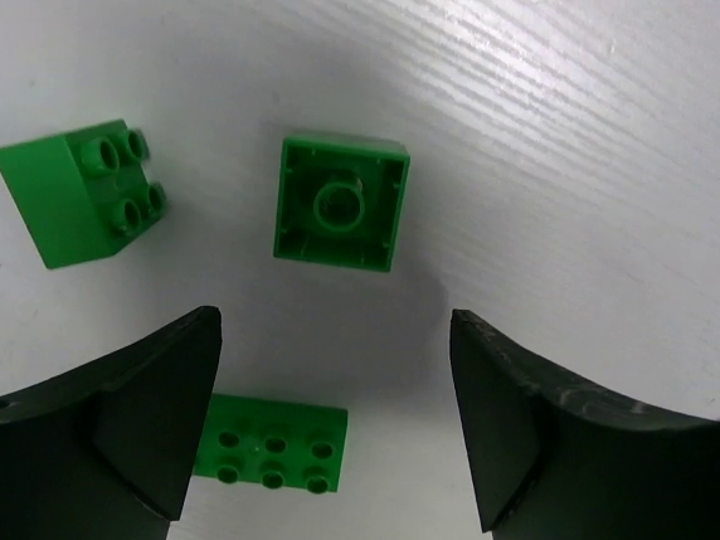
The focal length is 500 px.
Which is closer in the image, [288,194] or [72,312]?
[288,194]

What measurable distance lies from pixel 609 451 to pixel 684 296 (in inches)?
5.03

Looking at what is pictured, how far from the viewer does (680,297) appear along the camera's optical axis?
0.160 metres

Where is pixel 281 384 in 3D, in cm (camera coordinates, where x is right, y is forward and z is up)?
(-2.8, 17.5, -4.0)

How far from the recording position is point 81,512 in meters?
0.074

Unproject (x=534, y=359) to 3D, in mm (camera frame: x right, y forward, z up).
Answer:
(36, 102, -18)

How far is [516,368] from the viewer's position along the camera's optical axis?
0.096 meters

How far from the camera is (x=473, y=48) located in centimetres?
13.2

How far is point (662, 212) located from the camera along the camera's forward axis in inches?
5.86

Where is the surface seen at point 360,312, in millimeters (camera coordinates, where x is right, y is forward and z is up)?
(0, 163, -14)

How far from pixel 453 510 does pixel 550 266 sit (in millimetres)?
108

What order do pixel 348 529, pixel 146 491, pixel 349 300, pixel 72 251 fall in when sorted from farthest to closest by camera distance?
1. pixel 348 529
2. pixel 349 300
3. pixel 72 251
4. pixel 146 491

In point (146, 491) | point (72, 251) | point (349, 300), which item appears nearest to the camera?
point (146, 491)

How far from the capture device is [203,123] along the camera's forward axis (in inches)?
5.51

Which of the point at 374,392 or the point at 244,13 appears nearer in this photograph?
the point at 244,13

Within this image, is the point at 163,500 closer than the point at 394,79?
Yes

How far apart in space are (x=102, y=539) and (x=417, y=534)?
15.3 cm

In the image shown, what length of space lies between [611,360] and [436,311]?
6.4 centimetres

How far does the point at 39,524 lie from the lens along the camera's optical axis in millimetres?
67

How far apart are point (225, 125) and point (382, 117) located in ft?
0.146

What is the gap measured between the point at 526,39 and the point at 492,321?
8.5 cm

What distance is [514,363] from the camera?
0.100 metres

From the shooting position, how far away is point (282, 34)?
0.428ft
